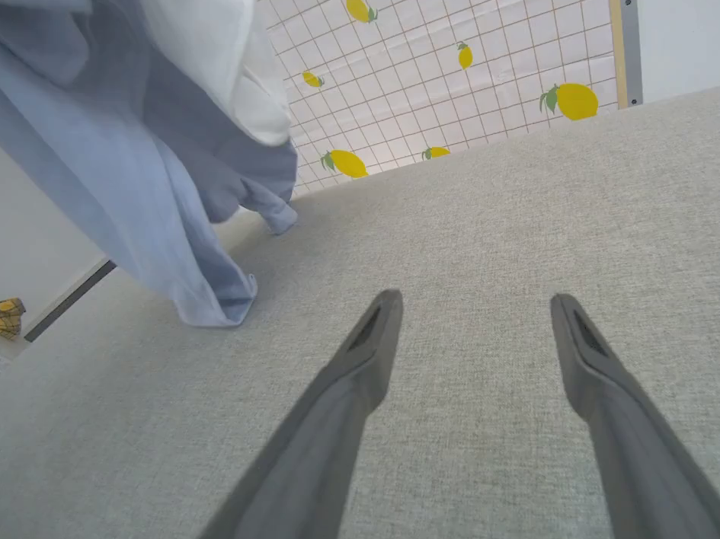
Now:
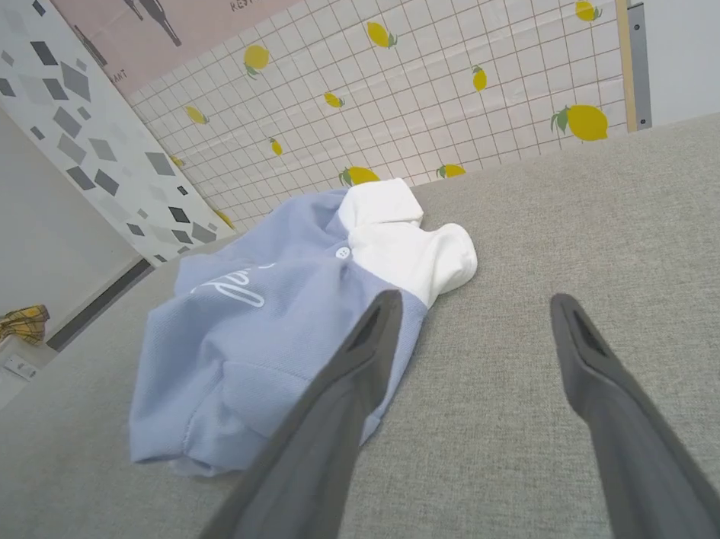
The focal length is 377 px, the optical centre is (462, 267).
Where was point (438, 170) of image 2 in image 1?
[424, 153]
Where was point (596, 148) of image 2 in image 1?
[585, 125]
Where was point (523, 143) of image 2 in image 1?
[511, 124]
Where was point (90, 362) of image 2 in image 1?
[51, 360]
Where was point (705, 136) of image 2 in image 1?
[701, 111]
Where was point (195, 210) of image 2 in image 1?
hidden
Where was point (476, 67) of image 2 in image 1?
[461, 43]
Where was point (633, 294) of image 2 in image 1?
[625, 283]
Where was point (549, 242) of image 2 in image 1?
[534, 226]
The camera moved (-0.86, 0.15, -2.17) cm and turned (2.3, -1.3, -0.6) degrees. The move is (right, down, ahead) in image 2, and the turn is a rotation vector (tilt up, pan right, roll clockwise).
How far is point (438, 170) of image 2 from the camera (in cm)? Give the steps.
Match in image 1: (424, 153)
Lens distortion: small
With the camera's turn undone = (424, 153) rotated by (-2.3, 1.3, 0.6) degrees = (434, 169)
Shift in x = 434 - 438 = -4 px, too small to triangulate
Depth ≈ 99.2 cm
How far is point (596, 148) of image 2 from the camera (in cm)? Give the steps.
Match in image 1: (585, 125)
Lens distortion: small
With the camera's turn undone = (585, 125) rotated by (-2.3, 1.3, 0.6) degrees = (594, 142)
Shift in y = 142 - 148 = -6 px, too small to triangulate
Depth ≈ 37.5 cm
